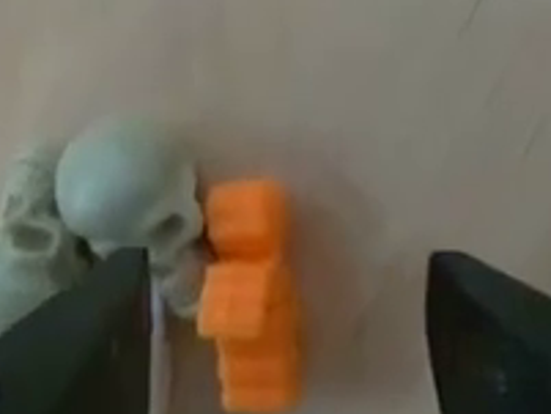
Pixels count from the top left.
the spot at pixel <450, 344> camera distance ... 0.100 m.
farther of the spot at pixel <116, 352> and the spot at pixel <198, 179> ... The spot at pixel <198, 179>.
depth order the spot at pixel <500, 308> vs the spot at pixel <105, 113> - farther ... The spot at pixel <105, 113>.
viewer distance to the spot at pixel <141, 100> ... 0.148 m.
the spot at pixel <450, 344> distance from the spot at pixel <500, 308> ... 0.011 m.
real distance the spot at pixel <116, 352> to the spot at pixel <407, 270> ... 0.068 m.
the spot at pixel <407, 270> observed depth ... 0.141 m.
